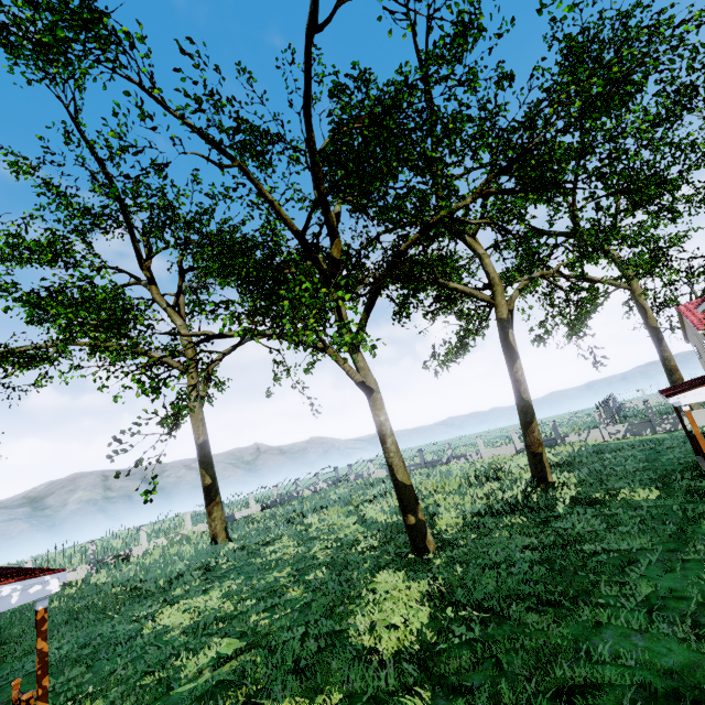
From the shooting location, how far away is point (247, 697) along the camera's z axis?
6695 mm

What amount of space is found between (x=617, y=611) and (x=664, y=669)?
1.61m

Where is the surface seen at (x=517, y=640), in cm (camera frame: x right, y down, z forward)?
(302, 528, 646)

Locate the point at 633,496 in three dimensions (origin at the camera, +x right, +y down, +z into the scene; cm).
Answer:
(1014, 518, 1270)

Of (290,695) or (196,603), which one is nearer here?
(290,695)

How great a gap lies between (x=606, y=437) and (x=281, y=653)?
92.6 feet

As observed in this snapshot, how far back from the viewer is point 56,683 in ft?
30.7

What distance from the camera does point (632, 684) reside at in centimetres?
493

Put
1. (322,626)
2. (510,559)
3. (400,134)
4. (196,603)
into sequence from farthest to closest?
(400,134)
(196,603)
(510,559)
(322,626)

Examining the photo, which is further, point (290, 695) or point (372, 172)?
point (372, 172)

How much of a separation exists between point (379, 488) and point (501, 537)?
19259 mm

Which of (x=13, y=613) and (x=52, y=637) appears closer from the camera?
(x=52, y=637)

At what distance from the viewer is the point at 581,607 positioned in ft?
22.6

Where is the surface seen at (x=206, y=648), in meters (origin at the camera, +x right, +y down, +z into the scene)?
(-3.68, 7.46, 8.89)

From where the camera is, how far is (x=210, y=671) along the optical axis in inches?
316

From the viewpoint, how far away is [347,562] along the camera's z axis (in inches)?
513

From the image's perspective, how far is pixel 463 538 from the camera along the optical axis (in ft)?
42.0

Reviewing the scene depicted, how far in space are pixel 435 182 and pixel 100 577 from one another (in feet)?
91.9

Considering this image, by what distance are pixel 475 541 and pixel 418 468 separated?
25.5 m

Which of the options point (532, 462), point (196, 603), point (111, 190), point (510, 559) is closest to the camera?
point (111, 190)

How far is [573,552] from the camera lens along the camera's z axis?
936 cm

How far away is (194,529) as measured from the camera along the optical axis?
2916 cm

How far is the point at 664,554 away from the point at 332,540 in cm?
1300
